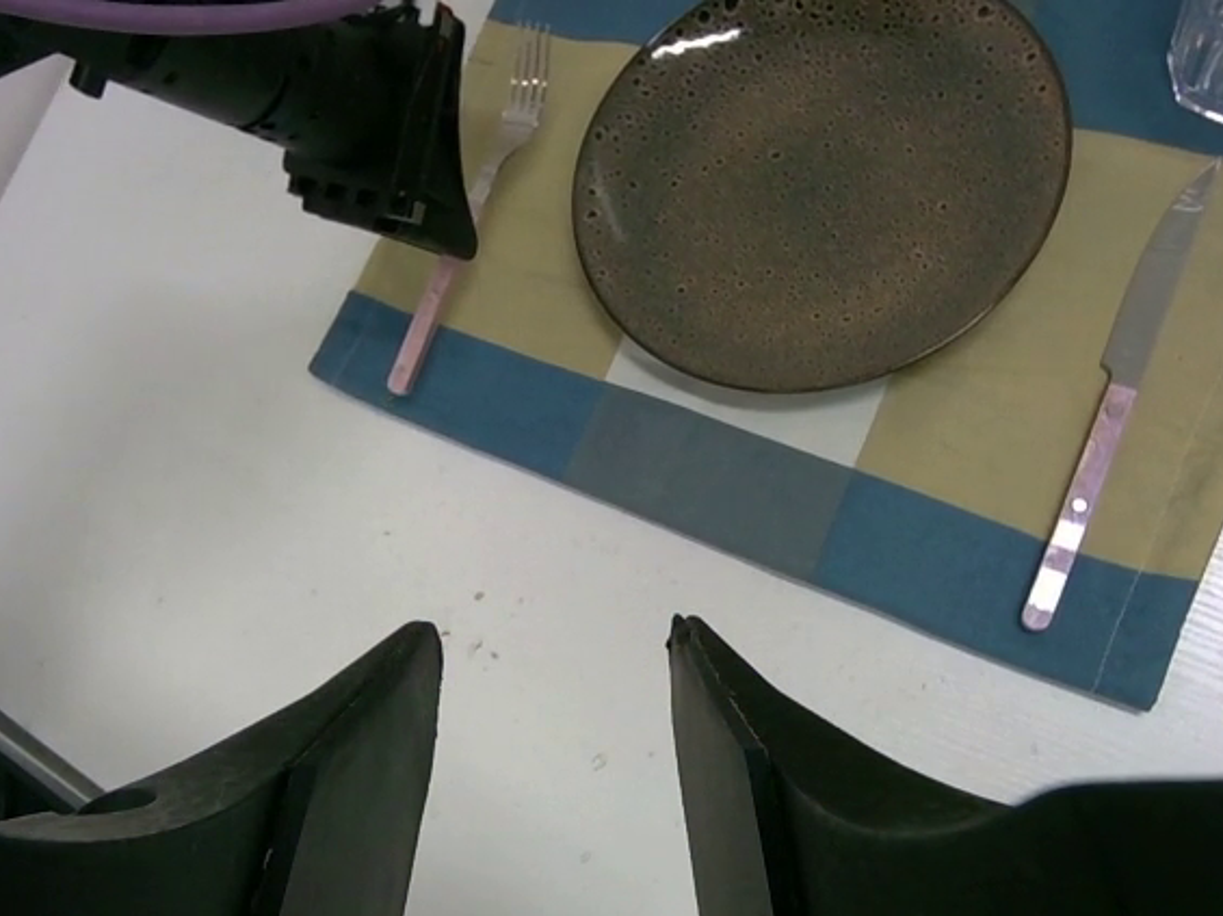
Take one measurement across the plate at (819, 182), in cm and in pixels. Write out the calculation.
Real size ≈ 23.9 cm
Edges: (574, 195), (1061, 195)
Size in the image = 1061 - 574 = 487 px
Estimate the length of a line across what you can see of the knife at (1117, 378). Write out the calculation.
Real size ≈ 22.0 cm
Edges: (1026, 629), (1190, 182)
Size in the image = sqrt((1190 - 1026)^2 + (629 - 182)^2) = 476 px
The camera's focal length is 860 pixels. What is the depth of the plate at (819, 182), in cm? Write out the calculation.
Depth = focal length * real size / size in the image = 860 * 23.9 / 487 = 42.2 cm
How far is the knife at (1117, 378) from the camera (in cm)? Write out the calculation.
Depth = focal length * real size / size in the image = 860 * 22.0 / 476 = 39.7 cm
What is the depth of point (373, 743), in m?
0.103
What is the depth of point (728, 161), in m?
0.455
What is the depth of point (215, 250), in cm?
57.6
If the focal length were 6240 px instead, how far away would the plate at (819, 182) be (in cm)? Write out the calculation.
Depth = focal length * real size / size in the image = 6240 * 23.9 / 487 = 306.2 cm
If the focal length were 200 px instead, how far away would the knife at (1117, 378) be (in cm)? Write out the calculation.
Depth = focal length * real size / size in the image = 200 * 22.0 / 476 = 9.2 cm
